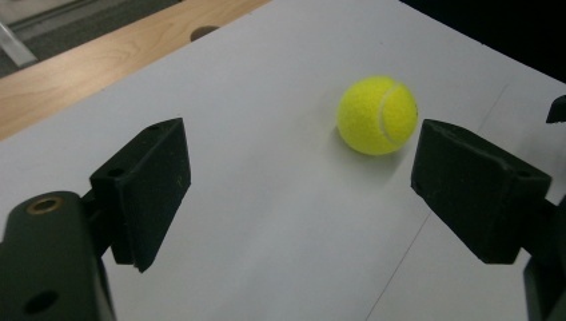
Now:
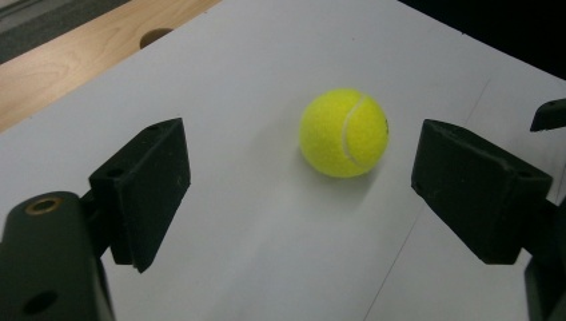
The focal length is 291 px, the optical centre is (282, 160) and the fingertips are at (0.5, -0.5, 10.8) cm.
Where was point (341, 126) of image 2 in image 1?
[378, 105]
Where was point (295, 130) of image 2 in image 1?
[330, 115]
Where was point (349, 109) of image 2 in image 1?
[385, 90]
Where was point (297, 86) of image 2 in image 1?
[331, 79]
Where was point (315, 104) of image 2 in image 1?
[354, 88]
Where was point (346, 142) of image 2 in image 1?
[382, 118]
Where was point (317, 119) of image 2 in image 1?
[356, 99]
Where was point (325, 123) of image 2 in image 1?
[363, 102]
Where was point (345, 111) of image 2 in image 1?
[381, 92]
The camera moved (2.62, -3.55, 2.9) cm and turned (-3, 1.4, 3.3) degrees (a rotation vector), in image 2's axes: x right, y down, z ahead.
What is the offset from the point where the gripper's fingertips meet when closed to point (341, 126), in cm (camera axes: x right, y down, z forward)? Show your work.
In image 1: (378, 105)
Lens distortion: small
With the camera's turn undone = (378, 105) rotated by (3, -1.4, -3.3) degrees = (367, 84)
Shift in y = 84 - 126 = -42 px
Pixels from centre = 84 - 160 = -76 px
Depth = (focal length * move down - pixels from centre * move ahead) / shift = (291 * (-3.55) - (-76) * 2.9) / (-42) = (-1033.05 - (-220.4)) / (-42) = -812.65 / (-42) = 19.3 cm
Right of the camera = (x - centre x) * depth / focal length = (341 - 282) * 19.3 / 291 = 3.9 cm
Down from the camera = (y - centre y) * depth / focal length = (126 - 160) * 19.3 / 291 = -2.3 cm
Offset = (right, down, depth) - fingertips = (3.9, -2.3, 19.3) - (0.5, -0.5, 10.8) = (3.4, -1.8, 8.5) cm
Between the fingers? no
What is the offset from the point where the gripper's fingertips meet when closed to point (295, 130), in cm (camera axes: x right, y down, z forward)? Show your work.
In image 1: (330, 115)
Lens distortion: small
With the camera's turn undone = (330, 115) rotated by (3, -1.4, -3.3) degrees = (320, 97)
Shift in y = 97 - 130 = -33 px
Pixels from centre = 97 - 160 = -63 px
Depth = (focal length * move down - pixels from centre * move ahead) / shift = (291 * (-3.55) - (-63) * 2.9) / (-33) = (-1033.05 - (-182.7)) / (-33) = -850.35 / (-33) = 25.8 cm
Right of the camera = (x - centre x) * depth / focal length = (295 - 282) * 25.8 / 291 = 1.2 cm
Down from the camera = (y - centre y) * depth / focal length = (130 - 160) * 25.8 / 291 = -2.7 cm
Offset = (right, down, depth) - fingertips = (1.2, -2.7, 25.8) - (0.5, -0.5, 10.8) = (0.7, -2.2, 15.0) cm
Between the fingers? no
